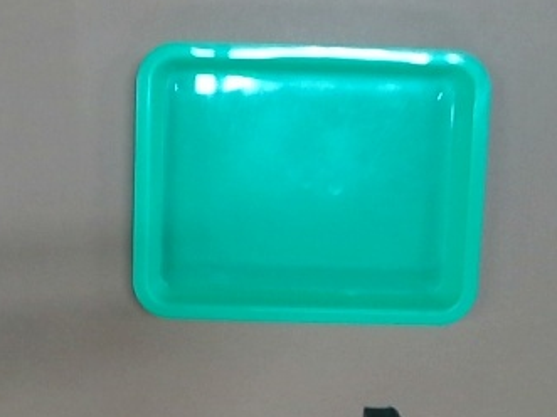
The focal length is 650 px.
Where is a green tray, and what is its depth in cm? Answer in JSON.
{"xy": [308, 177], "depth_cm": 64.2}
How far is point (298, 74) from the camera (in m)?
0.632
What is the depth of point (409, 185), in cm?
64.2
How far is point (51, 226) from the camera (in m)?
0.649
